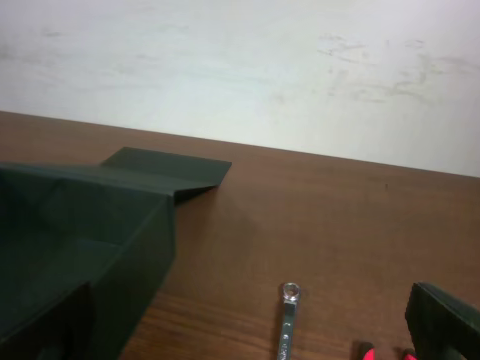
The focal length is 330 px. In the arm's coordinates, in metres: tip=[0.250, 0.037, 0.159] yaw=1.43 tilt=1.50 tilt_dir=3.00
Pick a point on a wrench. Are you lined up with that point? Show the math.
Wrench: at (289, 288)
Where the gripper would land if lowered vertically: below the picture
Offset right in the picture ≈ 0.049 m
Offset up in the picture ≈ 0.166 m
Picture right, in the arm's axes = (cos(yaw), sin(yaw)) = (cos(1.43), sin(1.43)) = (0.140, 0.990)
Picture up, in the arm's axes = (-sin(yaw), cos(yaw)) = (-0.990, 0.140)
Move = offset right · picture right + offset up · picture up = 0.049 · (0.140, 0.990) + 0.166 · (-0.990, 0.140) = (-0.157, 0.072) m
New position = tip + move = (0.250, 0.037) + (-0.157, 0.072) = (0.093, 0.109) m
Length of the move = √((-0.157)² + 0.072²) = 0.173 m
Lined up (within 0.02 m)? 0.173 ≥ 0.02, so no
